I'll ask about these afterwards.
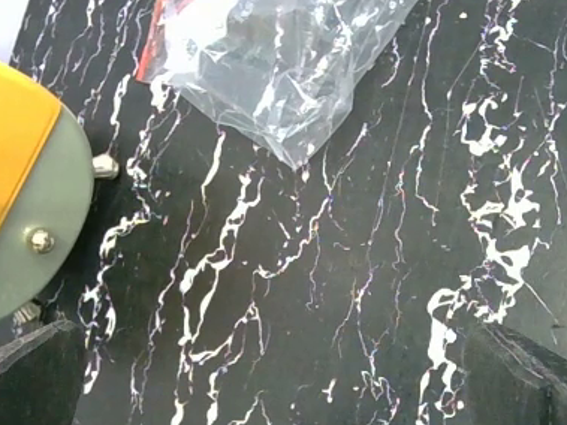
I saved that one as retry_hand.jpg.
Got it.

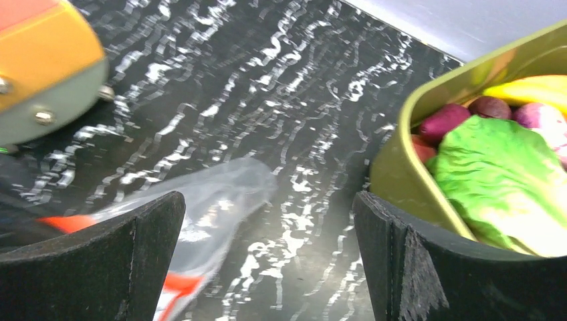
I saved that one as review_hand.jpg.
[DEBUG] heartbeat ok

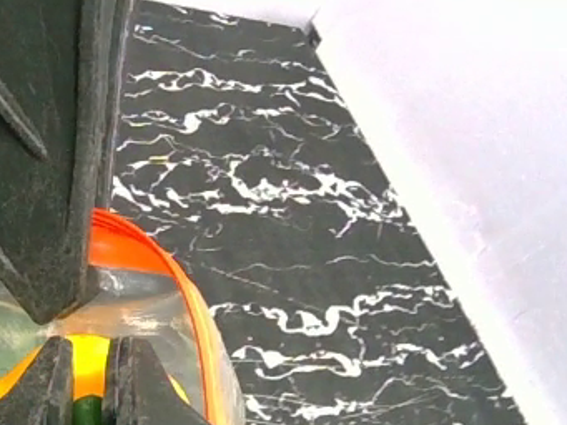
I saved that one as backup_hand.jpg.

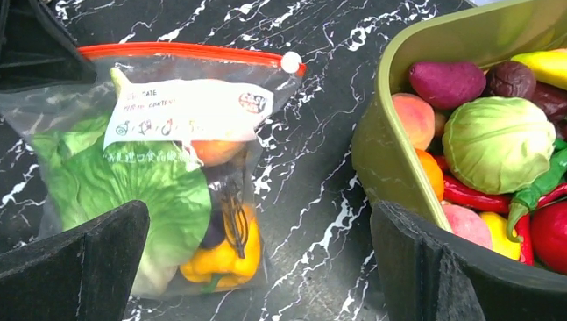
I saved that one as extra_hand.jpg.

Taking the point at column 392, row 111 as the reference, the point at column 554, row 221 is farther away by 3.2 inches.
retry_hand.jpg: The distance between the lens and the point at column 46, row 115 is 20.5 inches.
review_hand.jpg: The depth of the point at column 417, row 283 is 3.3 inches.
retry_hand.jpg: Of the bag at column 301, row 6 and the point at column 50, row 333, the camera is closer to the point at column 50, row 333.
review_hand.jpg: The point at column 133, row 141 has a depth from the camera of 17.7 inches.
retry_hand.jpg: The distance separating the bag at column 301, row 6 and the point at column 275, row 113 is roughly 3.8 inches.
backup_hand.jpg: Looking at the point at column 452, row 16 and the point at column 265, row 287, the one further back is the point at column 452, row 16.
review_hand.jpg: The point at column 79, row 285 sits 2.8 inches from the camera.
